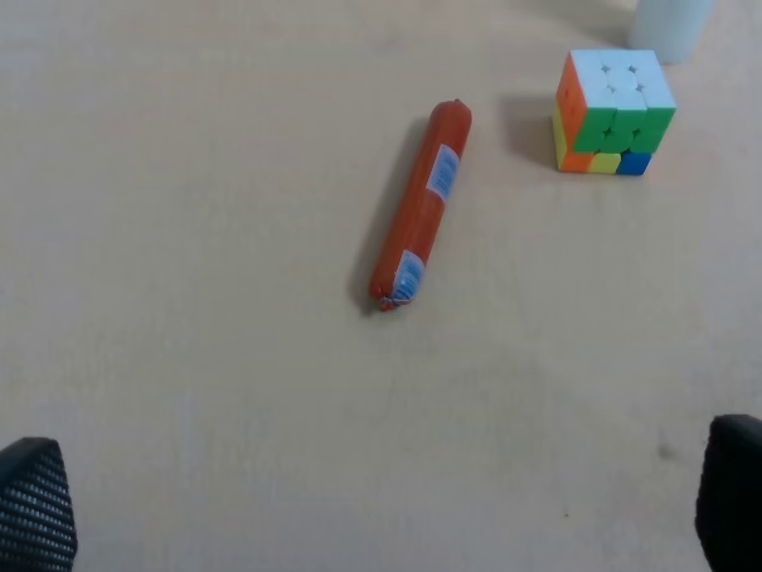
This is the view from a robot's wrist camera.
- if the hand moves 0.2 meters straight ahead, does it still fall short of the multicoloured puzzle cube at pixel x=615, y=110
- yes
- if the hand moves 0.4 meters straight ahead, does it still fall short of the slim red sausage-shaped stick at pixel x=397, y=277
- no
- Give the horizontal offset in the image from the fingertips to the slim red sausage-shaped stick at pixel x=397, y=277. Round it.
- Should be 0.02 meters right.
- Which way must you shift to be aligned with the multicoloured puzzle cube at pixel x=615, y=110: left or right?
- Right.
